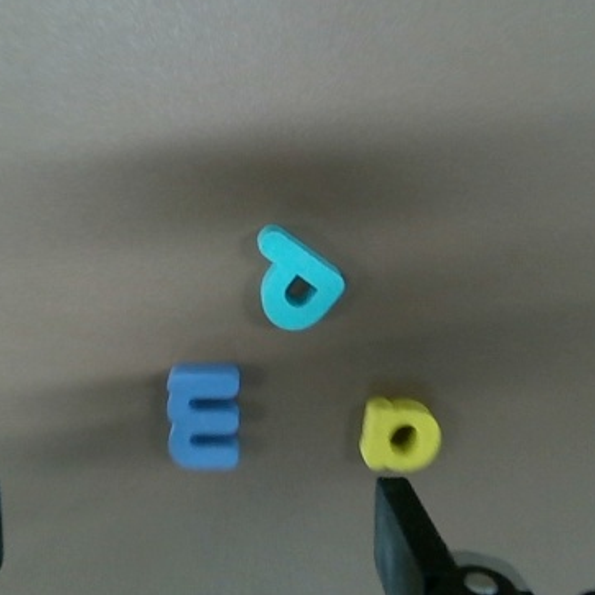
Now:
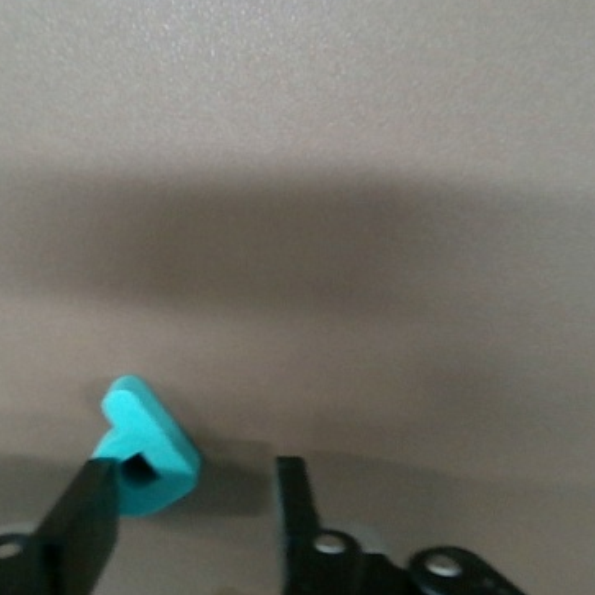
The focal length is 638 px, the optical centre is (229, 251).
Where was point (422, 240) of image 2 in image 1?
[457, 52]
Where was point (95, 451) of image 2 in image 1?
[261, 288]
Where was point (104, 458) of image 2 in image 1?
[269, 290]
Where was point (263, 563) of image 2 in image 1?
[407, 341]
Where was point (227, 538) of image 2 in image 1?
[374, 329]
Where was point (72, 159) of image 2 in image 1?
[184, 74]
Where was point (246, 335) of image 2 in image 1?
[347, 166]
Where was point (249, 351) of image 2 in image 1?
[352, 178]
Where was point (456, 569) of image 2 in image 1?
on the gripper
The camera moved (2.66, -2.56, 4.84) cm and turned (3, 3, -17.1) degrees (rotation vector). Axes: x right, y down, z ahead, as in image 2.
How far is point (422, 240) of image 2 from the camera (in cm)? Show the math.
Same point in image 1: (457, 52)
Lens distortion: small
Corrected for the turn = (457, 52) rotated by (-3, -3, 17.1) degrees = (460, 159)
Parallax in y = 159 − 240 = -81 px
Pixels from centre = 159 − 251 = -92 px
Depth = (focal length × move down − pixels from centre × move ahead) ÷ parallax = (638 × (-2.56) − (-92) × 4.84) ÷ (-81) = (-1633.28 − (-445.28)) ÷ (-81) = -1188 ÷ (-81) = 14.7 cm
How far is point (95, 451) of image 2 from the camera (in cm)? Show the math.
Same point in image 1: (261, 288)
Lens distortion: small
Corrected for the turn = (261, 288) rotated by (-3, -3, 17.1) degrees = (211, 324)
Parallax in y = 324 − 451 = -127 px
Pixels from centre = 324 − 251 = 73 px
Depth = (focal length × move down − pixels from centre × move ahead) ÷ parallax = (638 × (-2.56) − 73 × 4.84) ÷ (-127) = (-1633.28 − 353.32) ÷ (-127) = -1986.6 ÷ (-127) = 15.6 cm
